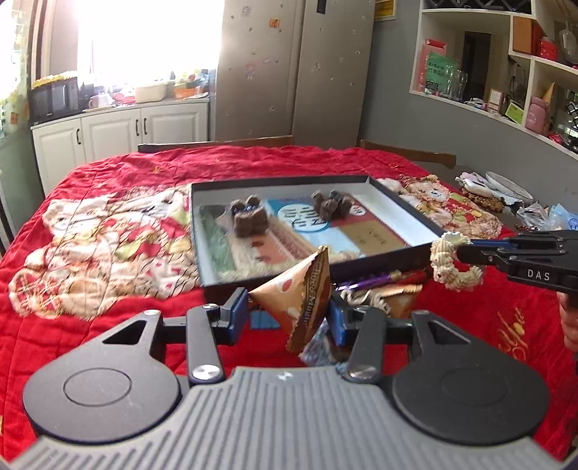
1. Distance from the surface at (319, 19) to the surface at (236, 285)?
156.7 cm
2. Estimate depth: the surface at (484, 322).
23.4 cm
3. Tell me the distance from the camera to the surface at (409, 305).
22.6 cm
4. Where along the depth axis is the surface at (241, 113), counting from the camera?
134.8 cm
